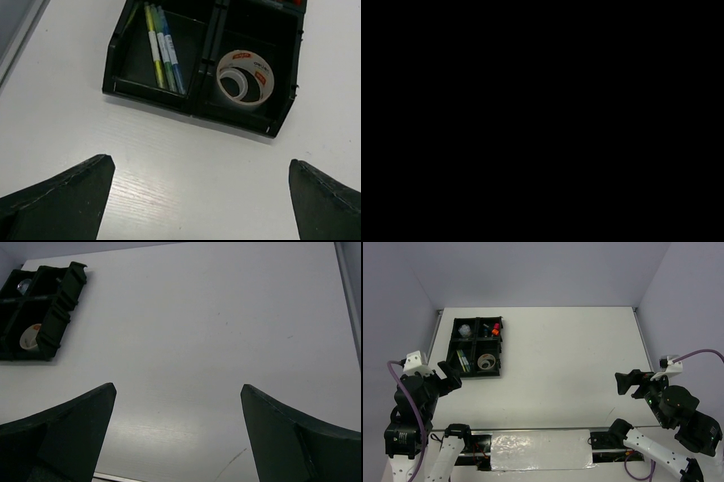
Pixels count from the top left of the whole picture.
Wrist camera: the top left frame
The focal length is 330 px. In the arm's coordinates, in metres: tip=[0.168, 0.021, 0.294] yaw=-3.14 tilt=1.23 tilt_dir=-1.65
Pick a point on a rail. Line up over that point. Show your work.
Rail: pixel (13, 50)
Spot straight below the gripper: (156, 214)
Error right in the image ≈ -0.209 m
Error up in the image ≈ 0.211 m
Image right, in the arm's axes = (cos(yaw), sin(yaw)) = (cos(-3.14), sin(-3.14)) = (-1.000, -0.002)
Image up, in the arm's axes = (-sin(yaw), cos(yaw)) = (0.002, -1.000)
Move = error right × image right + error up × image up = -0.209 × (-1.000, -0.002) + 0.211 × (0.002, -1.000) = (0.209, -0.211) m
Target = tip + move = (0.168, 0.021) + (0.209, -0.211) = (0.377, -0.190) m
Distance to move = √(0.209² + (-0.211)²) = 0.297 m
Lined up before moving (within 0.02 m)? 0.297 ≥ 0.02, so no
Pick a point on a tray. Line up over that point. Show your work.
Tray: pixel (153, 95)
Spot straight below the gripper: (156, 214)
Error right in the image ≈ -0.015 m
Error up in the image ≈ 0.146 m
Image right, in the arm's axes = (cos(yaw), sin(yaw)) = (cos(-3.14), sin(-3.14)) = (-1.000, -0.002)
Image up, in the arm's axes = (-sin(yaw), cos(yaw)) = (0.002, -1.000)
Move = error right × image right + error up × image up = -0.015 × (-1.000, -0.002) + 0.146 × (0.002, -1.000) = (0.015, -0.146) m
Target = tip + move = (0.168, 0.021) + (0.015, -0.146) = (0.183, -0.125) m
Distance to move = √(0.015² + (-0.146)²) = 0.147 m
Lined up before moving (within 0.02 m)? 0.147 ≥ 0.02, so no
